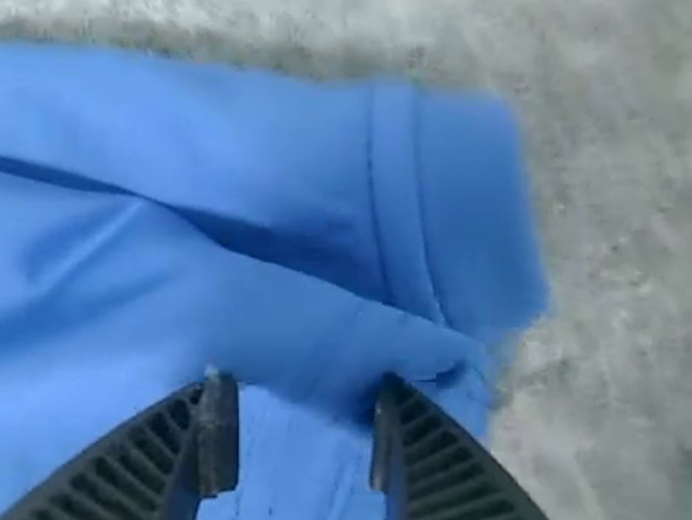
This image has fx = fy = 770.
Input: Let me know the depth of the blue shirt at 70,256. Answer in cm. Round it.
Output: 14
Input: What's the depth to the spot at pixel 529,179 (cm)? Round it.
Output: 17
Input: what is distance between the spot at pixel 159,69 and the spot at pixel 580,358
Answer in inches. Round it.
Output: 4
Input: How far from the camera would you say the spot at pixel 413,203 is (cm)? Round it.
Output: 14
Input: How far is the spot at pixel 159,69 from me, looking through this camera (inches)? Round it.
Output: 5
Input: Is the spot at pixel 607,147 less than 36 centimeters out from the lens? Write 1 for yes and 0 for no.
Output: 1
